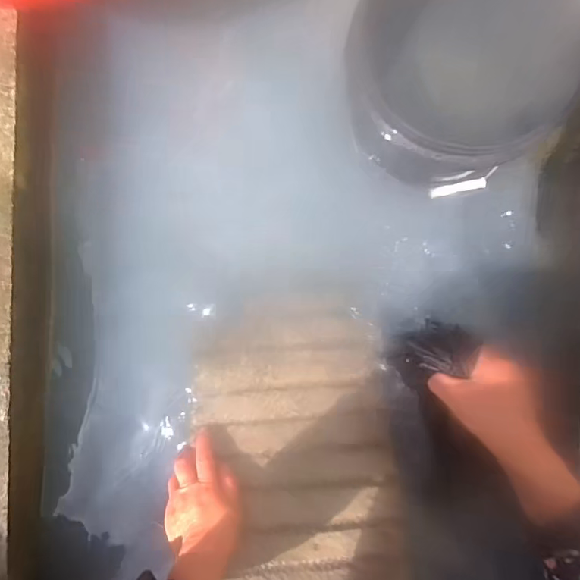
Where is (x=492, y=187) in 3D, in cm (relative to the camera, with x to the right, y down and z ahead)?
(27.1, -13.7, 68.5)

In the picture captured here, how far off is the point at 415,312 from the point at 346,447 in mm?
206

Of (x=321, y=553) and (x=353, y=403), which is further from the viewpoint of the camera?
(x=353, y=403)

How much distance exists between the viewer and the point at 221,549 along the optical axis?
0.486 metres

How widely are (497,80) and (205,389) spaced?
54.9 cm

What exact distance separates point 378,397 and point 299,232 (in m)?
0.245

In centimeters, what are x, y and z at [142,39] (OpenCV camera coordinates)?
(-19.7, -32.7, 61.1)

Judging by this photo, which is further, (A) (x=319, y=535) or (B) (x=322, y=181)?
(B) (x=322, y=181)

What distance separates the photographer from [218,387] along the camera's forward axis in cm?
60.0

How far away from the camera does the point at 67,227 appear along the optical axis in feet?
1.973

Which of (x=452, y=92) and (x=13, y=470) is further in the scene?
(x=452, y=92)

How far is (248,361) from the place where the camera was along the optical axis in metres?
0.618

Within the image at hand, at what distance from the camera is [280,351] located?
0.628 meters

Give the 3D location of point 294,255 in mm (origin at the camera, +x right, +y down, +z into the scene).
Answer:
(3, -45, 647)

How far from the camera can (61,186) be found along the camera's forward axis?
1.957 ft

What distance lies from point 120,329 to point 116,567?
34.2 centimetres

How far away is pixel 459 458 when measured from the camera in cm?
69.0

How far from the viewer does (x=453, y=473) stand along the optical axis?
2.261 feet

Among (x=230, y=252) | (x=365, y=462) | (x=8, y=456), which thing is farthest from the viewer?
(x=230, y=252)

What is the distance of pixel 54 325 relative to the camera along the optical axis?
591mm

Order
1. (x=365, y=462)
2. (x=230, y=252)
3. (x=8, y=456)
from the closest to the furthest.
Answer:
(x=8, y=456)
(x=365, y=462)
(x=230, y=252)

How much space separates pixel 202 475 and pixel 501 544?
0.421m

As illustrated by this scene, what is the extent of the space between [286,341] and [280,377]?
50mm
